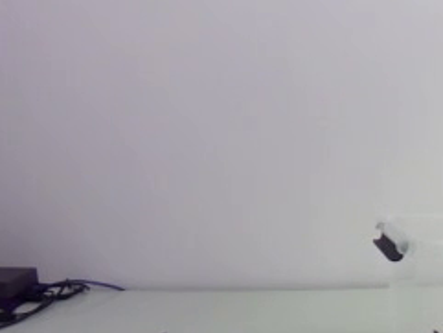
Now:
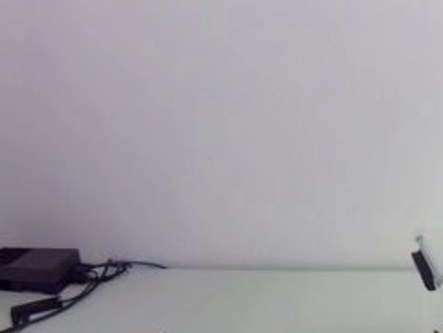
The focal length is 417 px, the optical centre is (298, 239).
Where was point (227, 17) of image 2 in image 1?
[192, 34]
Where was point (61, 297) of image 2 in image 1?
[15, 311]
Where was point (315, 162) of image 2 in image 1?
[276, 176]
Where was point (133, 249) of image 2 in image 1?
[92, 269]
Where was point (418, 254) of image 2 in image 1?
[381, 238]
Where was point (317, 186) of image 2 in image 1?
[279, 200]
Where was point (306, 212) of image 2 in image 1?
[268, 227]
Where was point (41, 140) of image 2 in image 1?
[6, 155]
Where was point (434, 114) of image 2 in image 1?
[395, 125]
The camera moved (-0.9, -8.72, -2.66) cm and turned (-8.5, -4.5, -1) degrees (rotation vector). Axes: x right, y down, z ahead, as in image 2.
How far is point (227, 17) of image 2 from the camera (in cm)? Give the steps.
In image 1: (192, 34)
Lens distortion: too large to triangulate
Depth by eye ~ 68.2 cm
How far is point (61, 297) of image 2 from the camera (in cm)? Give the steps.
In image 1: (15, 311)
Lens distortion: too large to triangulate
Depth by eye ~ 71.3 cm
